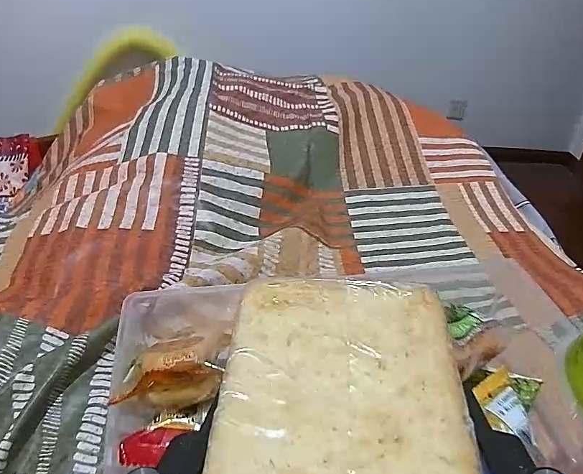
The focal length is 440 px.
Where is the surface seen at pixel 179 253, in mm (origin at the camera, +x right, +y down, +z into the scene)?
(-110, 14, 424)

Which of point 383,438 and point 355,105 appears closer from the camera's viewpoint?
point 383,438

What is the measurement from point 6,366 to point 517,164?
7.331 feet

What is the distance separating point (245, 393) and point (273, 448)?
0.58 inches

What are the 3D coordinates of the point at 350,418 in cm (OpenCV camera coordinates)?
(1.1, 3.5, 8.1)

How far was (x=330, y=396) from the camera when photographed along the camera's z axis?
85mm

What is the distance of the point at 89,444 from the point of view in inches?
8.52

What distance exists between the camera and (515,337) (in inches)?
12.49

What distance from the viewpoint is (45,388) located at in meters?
0.232

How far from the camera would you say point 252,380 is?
0.089 m

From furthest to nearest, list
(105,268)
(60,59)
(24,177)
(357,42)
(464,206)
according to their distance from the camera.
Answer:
(357,42) → (60,59) → (24,177) → (464,206) → (105,268)

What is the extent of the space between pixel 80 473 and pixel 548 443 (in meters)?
0.285

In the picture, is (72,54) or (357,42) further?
(357,42)

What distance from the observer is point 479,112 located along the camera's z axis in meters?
1.786

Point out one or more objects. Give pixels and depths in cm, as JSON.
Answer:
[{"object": "wrapped bread loaf", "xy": [340, 407], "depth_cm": 8.3}]

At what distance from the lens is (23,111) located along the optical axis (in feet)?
4.147

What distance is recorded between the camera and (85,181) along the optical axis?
48.2 centimetres

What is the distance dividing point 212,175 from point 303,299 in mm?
400
